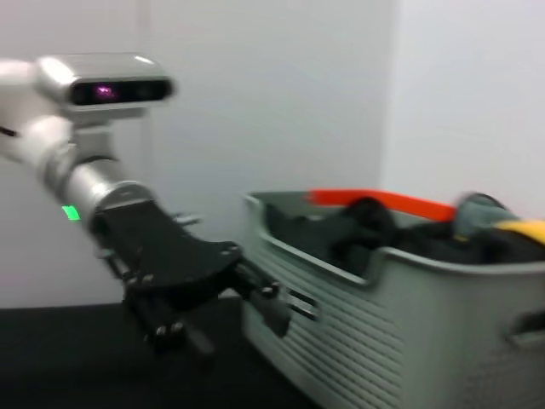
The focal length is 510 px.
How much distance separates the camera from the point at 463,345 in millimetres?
402

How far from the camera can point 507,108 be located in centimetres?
63.7

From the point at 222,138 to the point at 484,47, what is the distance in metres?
0.379

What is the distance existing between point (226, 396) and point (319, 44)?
533 millimetres

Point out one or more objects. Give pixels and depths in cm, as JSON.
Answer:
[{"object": "storage box", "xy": [383, 333], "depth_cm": 44.2}]

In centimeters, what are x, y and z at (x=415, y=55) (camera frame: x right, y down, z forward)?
(21.1, -23.3, 79.9)

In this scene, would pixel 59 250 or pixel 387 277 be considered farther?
pixel 59 250

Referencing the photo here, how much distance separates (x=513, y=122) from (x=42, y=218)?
0.627 meters

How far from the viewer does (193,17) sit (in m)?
0.731

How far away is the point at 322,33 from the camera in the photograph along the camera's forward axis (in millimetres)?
800

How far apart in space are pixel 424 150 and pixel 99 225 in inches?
21.08

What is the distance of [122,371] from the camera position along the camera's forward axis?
0.574 m

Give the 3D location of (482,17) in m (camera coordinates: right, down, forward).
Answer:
(0.265, -0.246, 0.676)

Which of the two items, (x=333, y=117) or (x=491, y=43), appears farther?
(x=333, y=117)

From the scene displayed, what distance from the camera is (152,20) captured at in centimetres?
71.4

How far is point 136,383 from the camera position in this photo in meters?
0.553

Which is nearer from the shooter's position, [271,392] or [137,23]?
[271,392]

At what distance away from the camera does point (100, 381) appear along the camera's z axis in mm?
552
